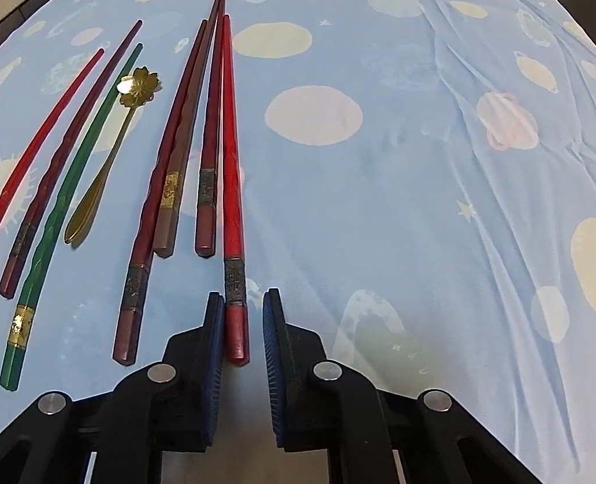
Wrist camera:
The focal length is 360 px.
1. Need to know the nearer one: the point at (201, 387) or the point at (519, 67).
the point at (201, 387)
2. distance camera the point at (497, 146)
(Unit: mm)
159 millimetres
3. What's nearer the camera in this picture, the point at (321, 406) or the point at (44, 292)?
the point at (321, 406)
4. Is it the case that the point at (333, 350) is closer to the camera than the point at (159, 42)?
yes
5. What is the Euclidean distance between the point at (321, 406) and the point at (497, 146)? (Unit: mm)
154 millimetres
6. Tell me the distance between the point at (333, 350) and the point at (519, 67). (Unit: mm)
224 millimetres
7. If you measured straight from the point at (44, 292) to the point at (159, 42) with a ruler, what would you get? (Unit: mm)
192 millimetres
